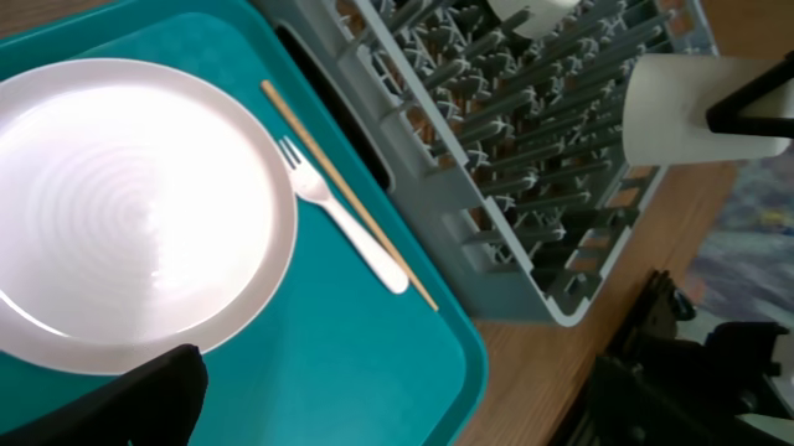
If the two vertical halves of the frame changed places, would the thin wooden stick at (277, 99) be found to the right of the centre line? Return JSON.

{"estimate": "yes"}

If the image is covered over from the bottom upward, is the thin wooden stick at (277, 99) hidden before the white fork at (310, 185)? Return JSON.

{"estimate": "no"}

